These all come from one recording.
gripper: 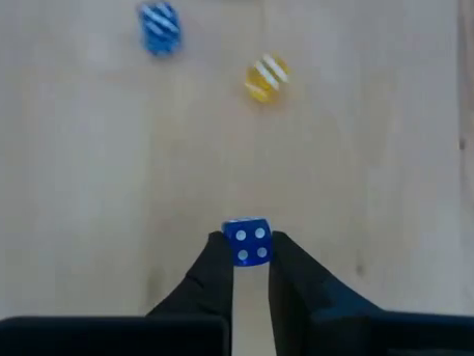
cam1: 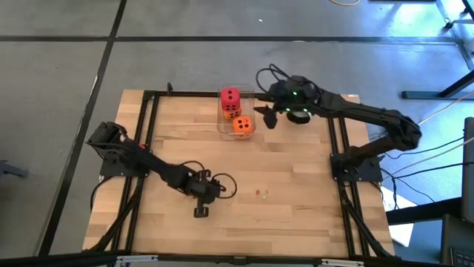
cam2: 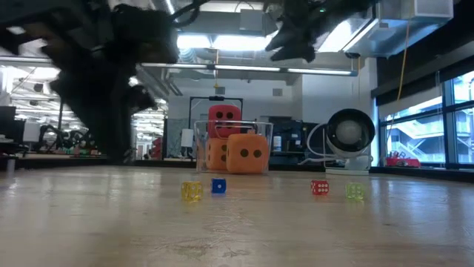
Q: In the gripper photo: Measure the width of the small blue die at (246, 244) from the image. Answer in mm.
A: 12 mm
